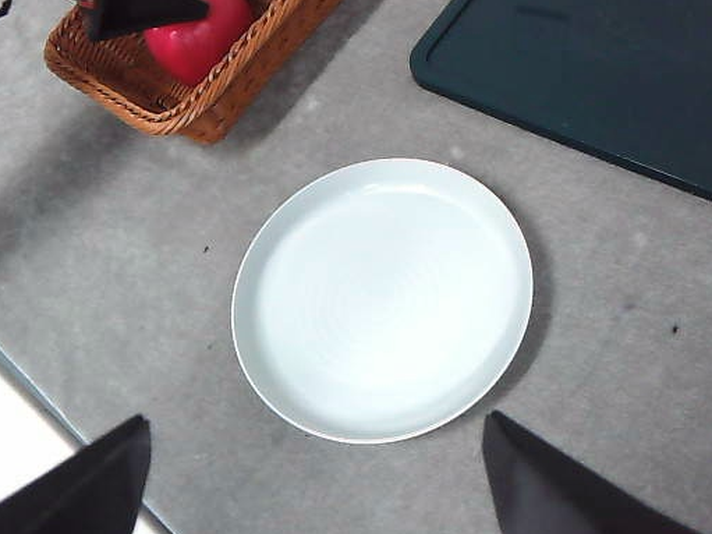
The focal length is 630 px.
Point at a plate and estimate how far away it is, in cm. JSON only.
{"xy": [381, 304], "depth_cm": 38.8}
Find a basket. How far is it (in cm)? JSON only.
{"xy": [114, 71], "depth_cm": 56.0}
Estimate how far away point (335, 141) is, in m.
0.46
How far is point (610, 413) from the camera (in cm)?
32.3
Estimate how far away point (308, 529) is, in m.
0.35
